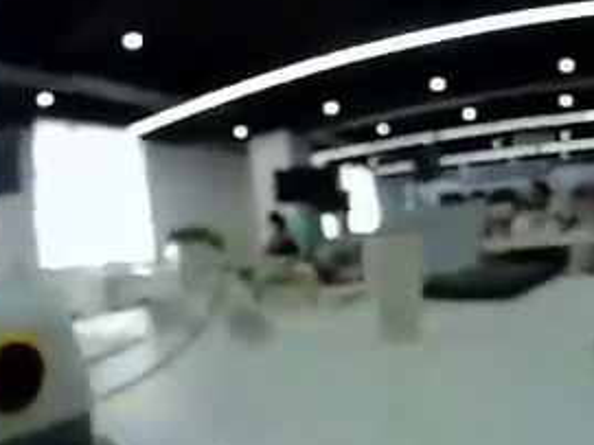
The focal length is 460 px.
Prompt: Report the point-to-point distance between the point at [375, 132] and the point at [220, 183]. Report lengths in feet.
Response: Around 7.0 ft

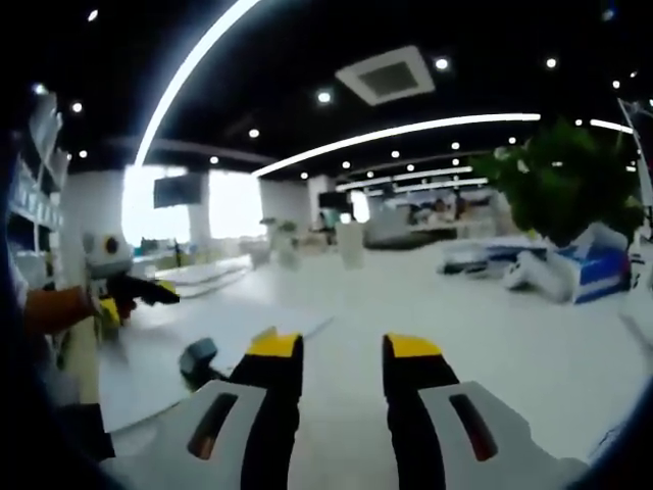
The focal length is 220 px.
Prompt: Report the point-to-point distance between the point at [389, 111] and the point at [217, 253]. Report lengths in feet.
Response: Around 14.3 ft

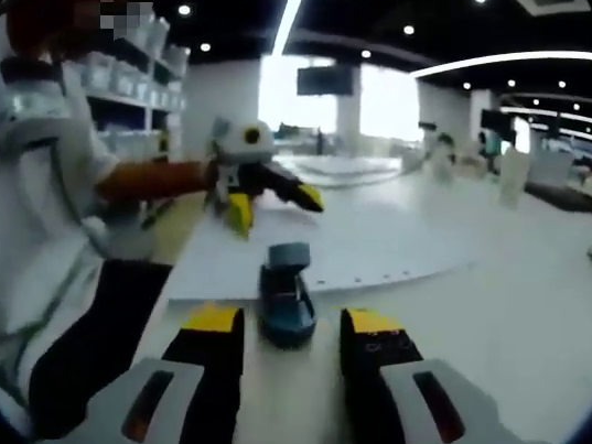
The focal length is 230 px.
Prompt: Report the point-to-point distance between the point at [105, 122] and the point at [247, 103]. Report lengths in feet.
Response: Around 9.7 ft

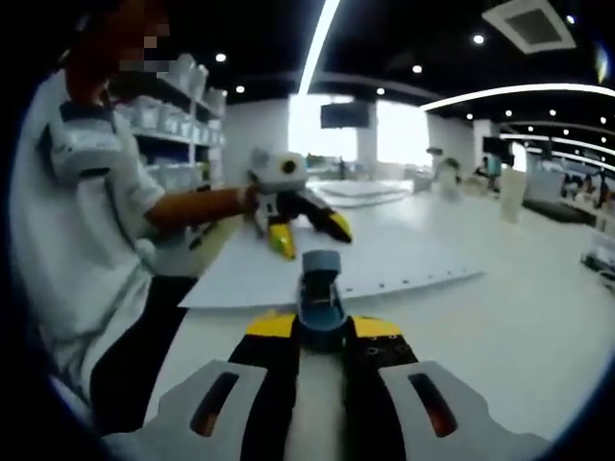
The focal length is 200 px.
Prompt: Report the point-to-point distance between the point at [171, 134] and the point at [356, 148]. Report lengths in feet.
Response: Around 12.2 ft

